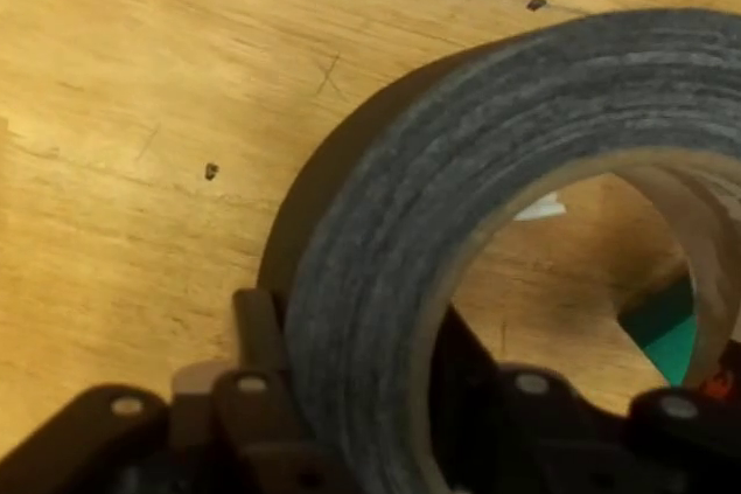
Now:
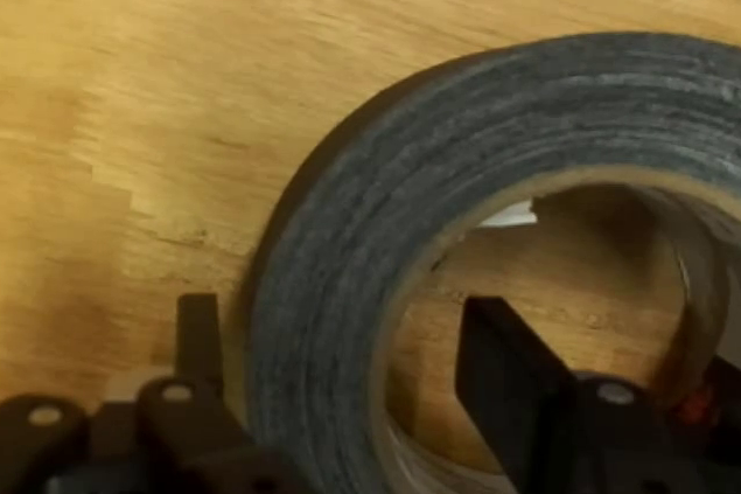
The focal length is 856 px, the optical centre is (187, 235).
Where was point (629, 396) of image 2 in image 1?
on the gripper
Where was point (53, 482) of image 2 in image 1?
on the gripper
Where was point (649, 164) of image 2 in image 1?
moved
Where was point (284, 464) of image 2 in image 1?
on the gripper
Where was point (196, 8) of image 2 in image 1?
out of view
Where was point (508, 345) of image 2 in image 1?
on the gripper
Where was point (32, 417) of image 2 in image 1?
on the gripper
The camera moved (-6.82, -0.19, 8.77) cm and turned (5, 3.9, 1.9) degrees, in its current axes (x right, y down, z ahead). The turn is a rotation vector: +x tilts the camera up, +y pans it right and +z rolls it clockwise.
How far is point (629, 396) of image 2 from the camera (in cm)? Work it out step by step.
Same point in image 1: it moves with the camera, so can't triangulate
Depth by eye: about 12.3 cm
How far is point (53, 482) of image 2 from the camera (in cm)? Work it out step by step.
Same point in image 1: it moves with the camera, so can't triangulate
Depth by eye: about 10.7 cm
